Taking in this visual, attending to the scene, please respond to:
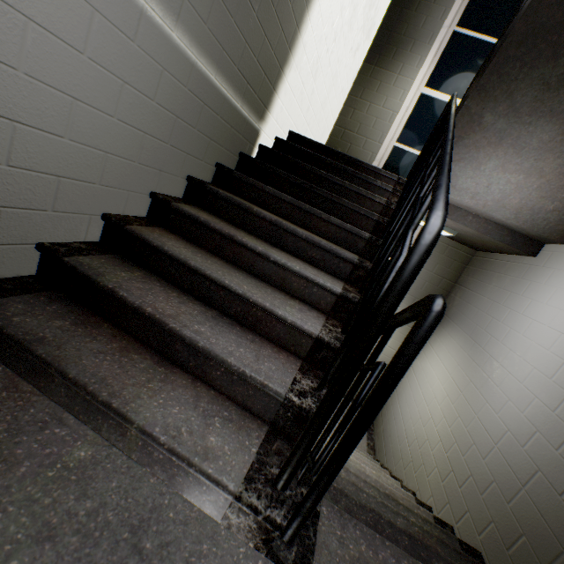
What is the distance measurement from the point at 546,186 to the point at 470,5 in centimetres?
395

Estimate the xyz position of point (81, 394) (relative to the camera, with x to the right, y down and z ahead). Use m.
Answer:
(-0.71, 0.40, 1.00)

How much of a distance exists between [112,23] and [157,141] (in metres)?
0.55

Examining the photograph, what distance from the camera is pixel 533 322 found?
8.33ft

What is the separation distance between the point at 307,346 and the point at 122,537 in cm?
91

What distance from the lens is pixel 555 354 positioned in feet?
7.05

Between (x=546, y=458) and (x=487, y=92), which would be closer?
(x=546, y=458)

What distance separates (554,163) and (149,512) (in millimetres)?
3190

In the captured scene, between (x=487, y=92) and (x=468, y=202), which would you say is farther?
(x=468, y=202)

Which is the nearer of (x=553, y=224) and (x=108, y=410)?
(x=108, y=410)

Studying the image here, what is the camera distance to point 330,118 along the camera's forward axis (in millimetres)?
4484

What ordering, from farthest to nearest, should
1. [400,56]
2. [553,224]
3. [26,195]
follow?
[400,56] > [553,224] > [26,195]

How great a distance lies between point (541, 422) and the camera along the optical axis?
1.98 meters

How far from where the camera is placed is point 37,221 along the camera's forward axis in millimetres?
1273

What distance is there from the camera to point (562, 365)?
6.72 feet

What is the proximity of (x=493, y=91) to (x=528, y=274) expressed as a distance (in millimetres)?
1959

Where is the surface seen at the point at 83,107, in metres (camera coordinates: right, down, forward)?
(-0.86, -0.75, 1.22)

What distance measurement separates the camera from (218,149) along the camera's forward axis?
2.22 meters

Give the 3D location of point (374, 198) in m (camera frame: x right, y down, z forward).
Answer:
(0.84, -0.76, 2.57)

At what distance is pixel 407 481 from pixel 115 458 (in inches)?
132

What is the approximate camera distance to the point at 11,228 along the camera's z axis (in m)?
1.19

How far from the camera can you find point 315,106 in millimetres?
3652

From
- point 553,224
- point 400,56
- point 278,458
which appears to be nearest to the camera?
point 278,458
